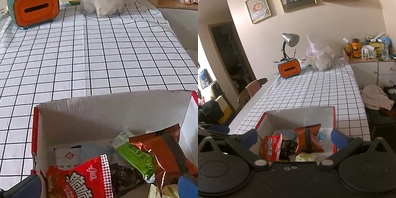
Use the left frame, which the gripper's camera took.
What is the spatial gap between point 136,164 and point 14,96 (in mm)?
360

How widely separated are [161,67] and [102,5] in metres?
0.407

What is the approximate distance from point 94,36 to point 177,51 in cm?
28.7

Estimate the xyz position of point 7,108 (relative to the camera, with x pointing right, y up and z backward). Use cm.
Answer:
(-22.1, -1.9, -51.4)

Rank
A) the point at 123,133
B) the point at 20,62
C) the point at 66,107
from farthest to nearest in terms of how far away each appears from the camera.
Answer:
the point at 20,62, the point at 123,133, the point at 66,107

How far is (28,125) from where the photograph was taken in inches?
18.60

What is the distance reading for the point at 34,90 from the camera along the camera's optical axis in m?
0.558

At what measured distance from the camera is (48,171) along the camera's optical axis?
0.339 metres

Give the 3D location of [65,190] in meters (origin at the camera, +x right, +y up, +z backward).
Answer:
(-0.050, -0.130, -0.302)

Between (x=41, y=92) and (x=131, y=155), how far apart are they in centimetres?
29.5

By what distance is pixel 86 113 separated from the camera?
387mm

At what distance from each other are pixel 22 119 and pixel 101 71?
247 mm

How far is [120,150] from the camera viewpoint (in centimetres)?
38.3

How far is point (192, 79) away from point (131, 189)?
36.8cm

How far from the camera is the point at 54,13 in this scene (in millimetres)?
857

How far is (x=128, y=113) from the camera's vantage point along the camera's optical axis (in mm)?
398

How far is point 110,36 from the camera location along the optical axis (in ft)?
2.501

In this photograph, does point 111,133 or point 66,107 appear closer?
point 66,107

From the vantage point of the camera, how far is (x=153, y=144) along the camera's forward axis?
1.016ft

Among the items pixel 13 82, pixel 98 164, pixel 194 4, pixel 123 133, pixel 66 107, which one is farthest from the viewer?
pixel 194 4

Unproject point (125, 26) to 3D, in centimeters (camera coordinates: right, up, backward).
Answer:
(9.8, 27.5, -82.0)

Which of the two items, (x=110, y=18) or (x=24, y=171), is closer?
(x=24, y=171)
